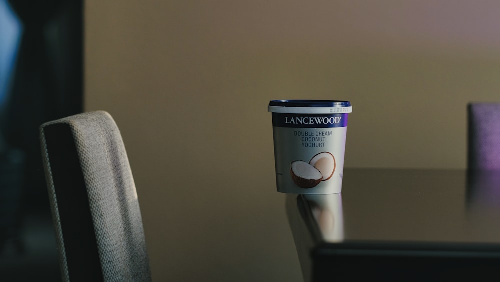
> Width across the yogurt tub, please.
approx. 132 mm
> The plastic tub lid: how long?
approx. 118 mm
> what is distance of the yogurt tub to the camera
approx. 1181 mm
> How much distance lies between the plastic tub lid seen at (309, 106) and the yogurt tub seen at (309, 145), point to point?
approx. 54 mm
